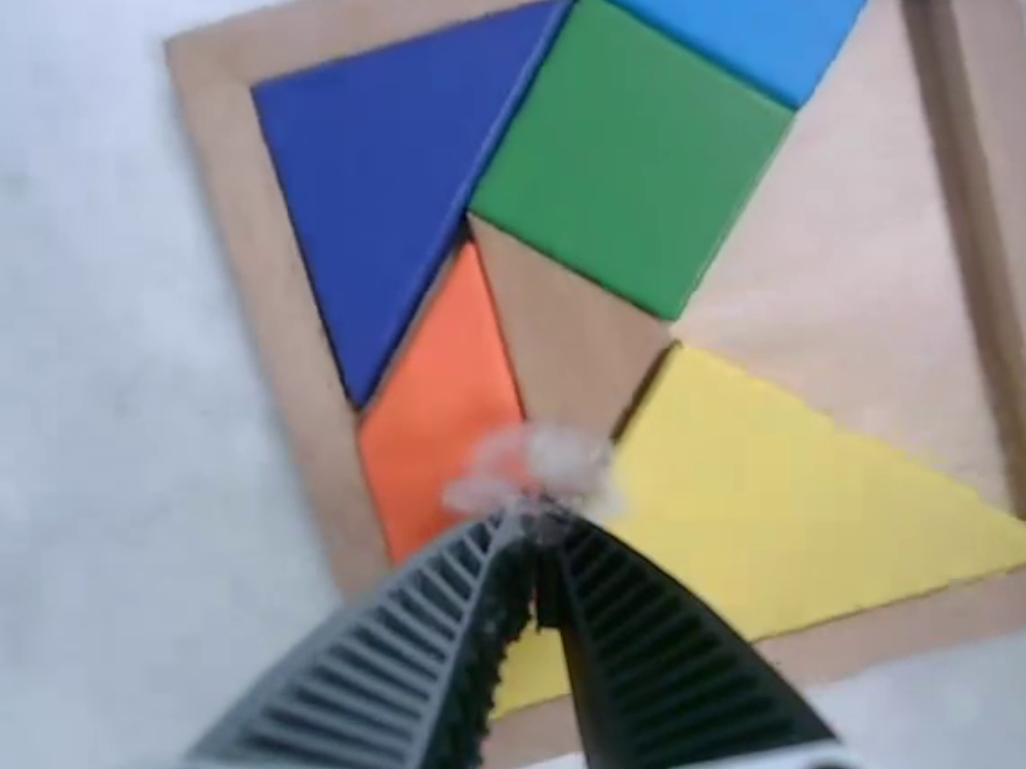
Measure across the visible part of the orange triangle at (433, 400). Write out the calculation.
Physical span ≈ 1.7 cm
Endpoints: (388, 374), (489, 433)
Apparent span = √((489 − 388)² + (433 − 374)²) = 117 px
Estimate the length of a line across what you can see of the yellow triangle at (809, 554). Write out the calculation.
Physical span ≈ 3.4 cm
Endpoints: (766, 636), (870, 441)
Apparent span = √((870 − 766)² + (636 − 441)²) = 221 px
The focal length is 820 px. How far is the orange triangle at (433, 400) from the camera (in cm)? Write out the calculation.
Depth = focal length × physical span / apparent span = 820 × 1.7 / 117 = 11.9 cm
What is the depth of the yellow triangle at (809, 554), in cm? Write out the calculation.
Depth = focal length × physical span / apparent span = 820 × 3.4 / 221 = 12.6 cm
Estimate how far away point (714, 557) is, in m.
0.122
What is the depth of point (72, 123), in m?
0.122
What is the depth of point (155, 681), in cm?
13.4
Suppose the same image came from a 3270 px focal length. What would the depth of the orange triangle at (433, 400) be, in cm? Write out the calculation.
Depth = focal length × physical span / apparent span = 3270 × 1.7 / 117 = 47.5 cm
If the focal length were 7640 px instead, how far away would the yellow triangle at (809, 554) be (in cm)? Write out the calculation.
Depth = focal length × physical span / apparent span = 7640 × 3.4 / 221 = 117.5 cm
